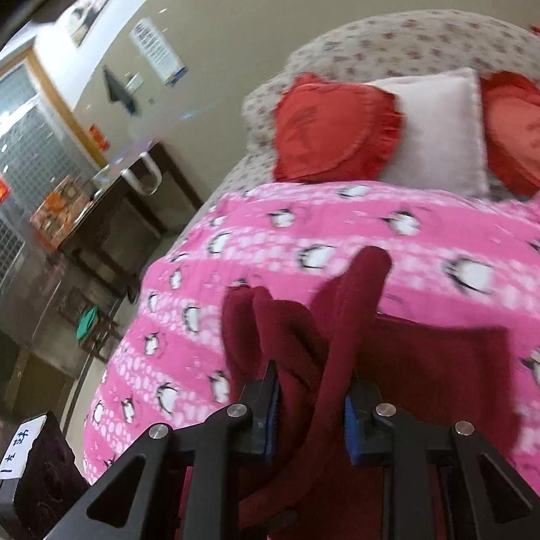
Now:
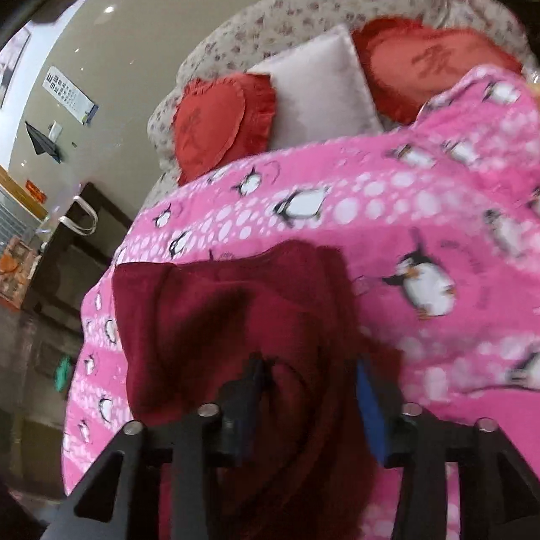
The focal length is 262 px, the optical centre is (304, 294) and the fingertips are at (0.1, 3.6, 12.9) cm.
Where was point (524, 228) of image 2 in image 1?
out of view
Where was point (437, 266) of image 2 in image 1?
out of view
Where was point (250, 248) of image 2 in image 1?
[426, 302]
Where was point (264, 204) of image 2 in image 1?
[431, 257]
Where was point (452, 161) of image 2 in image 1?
out of view
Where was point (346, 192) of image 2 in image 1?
[505, 275]
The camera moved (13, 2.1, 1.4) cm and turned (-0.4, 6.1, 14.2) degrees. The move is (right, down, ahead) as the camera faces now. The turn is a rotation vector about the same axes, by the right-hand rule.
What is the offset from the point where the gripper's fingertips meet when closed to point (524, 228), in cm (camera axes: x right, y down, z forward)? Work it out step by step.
Match in image 1: out of view, so can't triangulate
Estimated depth ~ 18.0 cm
Right of the camera ~ 21.3 cm
Down from the camera ~ -6.4 cm
Offset = (right, down, depth) - fingertips = (21.3, -6.4, 18.0) - (0.1, 3.6, 12.9) = (21.2, -10.0, 5.1) cm
Between the fingers? no
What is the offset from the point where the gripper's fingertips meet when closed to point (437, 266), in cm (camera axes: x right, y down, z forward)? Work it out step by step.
Match in image 1: out of view, so can't triangulate
Estimated depth ~ 15.5 cm
Right of the camera ~ 8.7 cm
Down from the camera ~ -1.8 cm
Offset = (right, down, depth) - fingertips = (8.7, -1.8, 15.5) - (0.1, 3.6, 12.9) = (8.6, -5.4, 2.6) cm
Between the fingers? no
